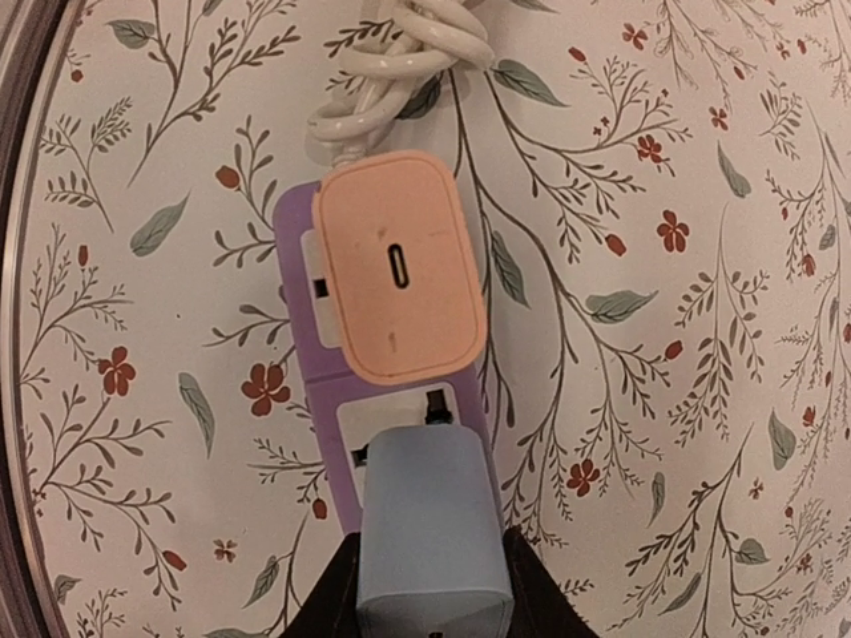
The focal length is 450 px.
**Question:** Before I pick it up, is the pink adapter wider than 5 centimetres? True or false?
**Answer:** False

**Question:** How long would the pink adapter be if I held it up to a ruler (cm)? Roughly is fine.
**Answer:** Approx. 4 centimetres

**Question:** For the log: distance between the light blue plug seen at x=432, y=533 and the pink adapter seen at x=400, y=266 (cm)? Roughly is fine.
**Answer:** Approx. 5 centimetres

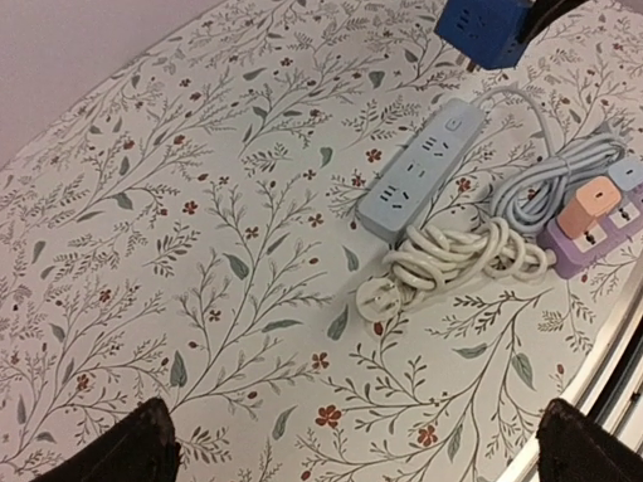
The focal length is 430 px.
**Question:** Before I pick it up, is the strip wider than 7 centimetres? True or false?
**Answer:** False

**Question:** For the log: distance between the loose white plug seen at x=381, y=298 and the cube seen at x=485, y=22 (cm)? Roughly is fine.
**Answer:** Approx. 22 centimetres

